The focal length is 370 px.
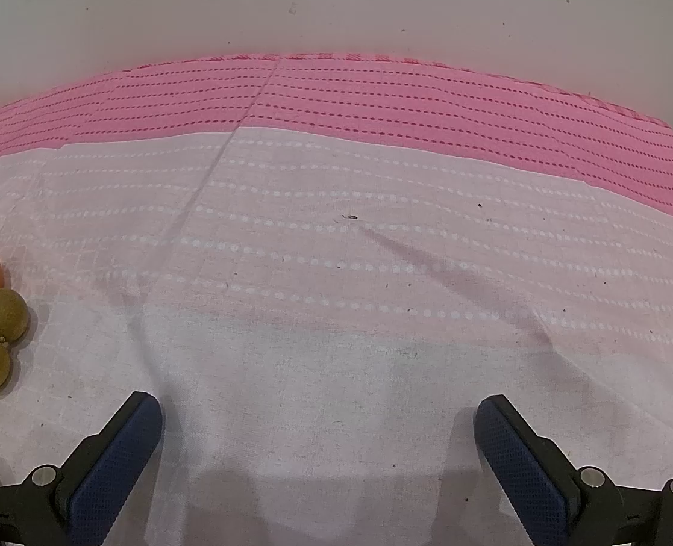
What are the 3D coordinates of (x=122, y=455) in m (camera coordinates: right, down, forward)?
(-0.054, 0.046, 0.074)

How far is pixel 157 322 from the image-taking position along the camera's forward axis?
12.7 cm

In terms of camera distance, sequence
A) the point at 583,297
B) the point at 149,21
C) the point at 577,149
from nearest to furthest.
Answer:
1. the point at 583,297
2. the point at 577,149
3. the point at 149,21

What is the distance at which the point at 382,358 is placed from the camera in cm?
12.6

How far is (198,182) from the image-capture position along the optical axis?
178 millimetres

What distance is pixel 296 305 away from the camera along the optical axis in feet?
0.45

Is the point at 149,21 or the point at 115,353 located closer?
the point at 115,353

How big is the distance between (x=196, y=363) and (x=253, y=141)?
0.446ft

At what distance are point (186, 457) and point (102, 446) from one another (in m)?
0.04

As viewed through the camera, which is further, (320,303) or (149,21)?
(149,21)

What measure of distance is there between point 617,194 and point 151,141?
1.055 ft

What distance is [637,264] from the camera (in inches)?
6.50

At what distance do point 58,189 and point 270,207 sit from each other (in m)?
0.14

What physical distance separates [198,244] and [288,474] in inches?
3.94

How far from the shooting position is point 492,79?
289 millimetres

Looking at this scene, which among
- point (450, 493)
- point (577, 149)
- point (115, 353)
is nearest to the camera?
point (450, 493)

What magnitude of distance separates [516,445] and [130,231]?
0.17 meters

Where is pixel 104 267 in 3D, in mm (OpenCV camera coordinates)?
(-102, -3, 142)

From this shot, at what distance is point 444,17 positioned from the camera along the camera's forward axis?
27.1 cm

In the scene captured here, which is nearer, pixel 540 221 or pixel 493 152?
pixel 540 221

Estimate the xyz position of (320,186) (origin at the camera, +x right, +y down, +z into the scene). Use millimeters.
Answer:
(-7, -42, 180)

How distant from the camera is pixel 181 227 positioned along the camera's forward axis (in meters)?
0.16

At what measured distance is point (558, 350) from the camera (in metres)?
0.13
